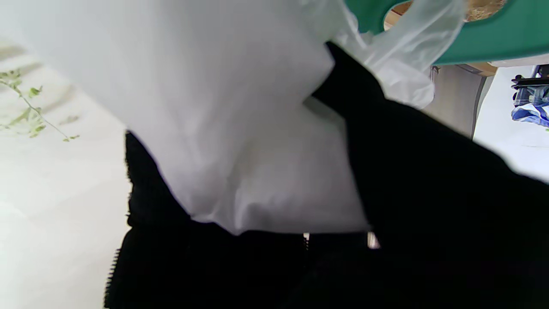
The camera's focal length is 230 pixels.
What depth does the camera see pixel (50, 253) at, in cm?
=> 29.9 centimeters
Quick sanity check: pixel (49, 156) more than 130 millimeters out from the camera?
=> Yes
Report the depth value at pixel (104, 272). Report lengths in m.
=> 0.337 meters
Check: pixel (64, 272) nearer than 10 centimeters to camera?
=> No
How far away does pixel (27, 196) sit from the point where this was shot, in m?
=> 0.274 meters
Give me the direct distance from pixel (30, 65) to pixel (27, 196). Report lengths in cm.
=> 15.2 centimeters
